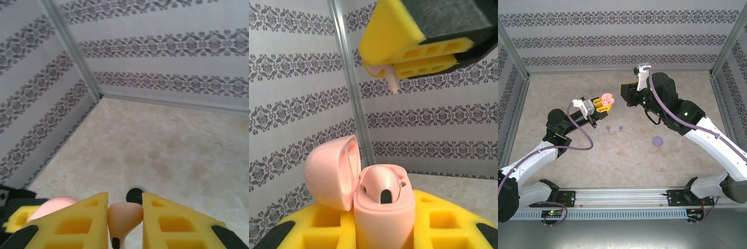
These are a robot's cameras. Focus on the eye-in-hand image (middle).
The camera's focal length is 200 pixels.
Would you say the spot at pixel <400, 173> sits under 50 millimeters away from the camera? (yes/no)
No.
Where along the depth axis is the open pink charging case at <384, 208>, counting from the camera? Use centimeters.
I'd estimate 5.9 centimeters.
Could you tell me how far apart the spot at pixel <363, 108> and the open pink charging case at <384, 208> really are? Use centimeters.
About 84.4 centimeters apart.
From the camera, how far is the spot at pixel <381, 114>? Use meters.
It's 0.860 meters away.
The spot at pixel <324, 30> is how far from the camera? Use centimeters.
Looks like 77.8 centimeters.
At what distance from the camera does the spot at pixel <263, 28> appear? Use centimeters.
I'd estimate 58.6 centimeters.
